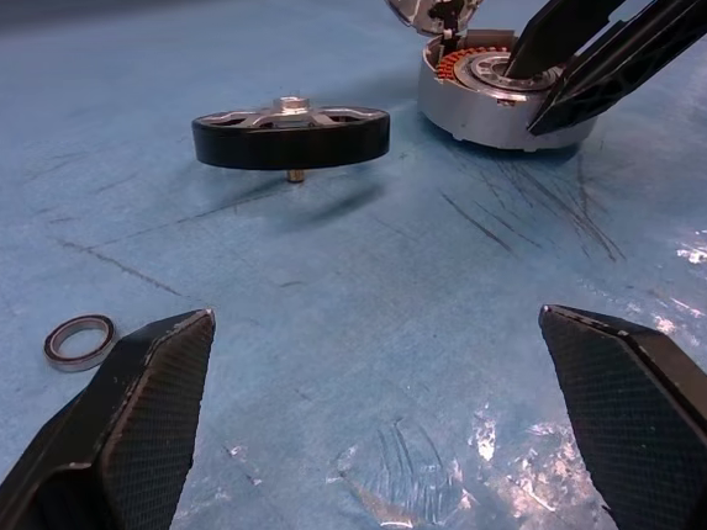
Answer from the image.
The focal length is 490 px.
3D dist the point at 181,387 to the point at 559,102 (mm): 202
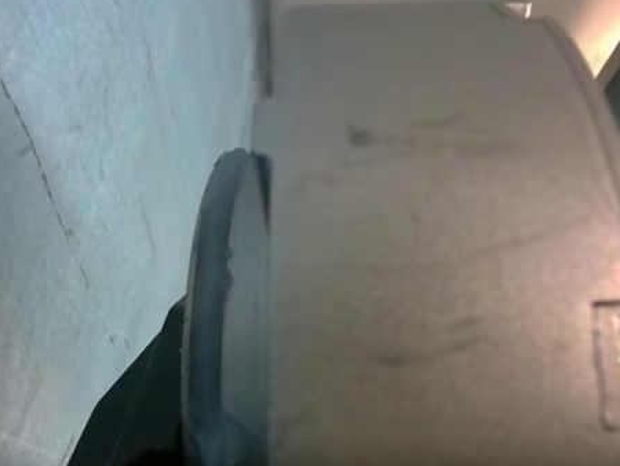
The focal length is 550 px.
3D dist the point at 532,25 to the point at 59,124 (mm): 135
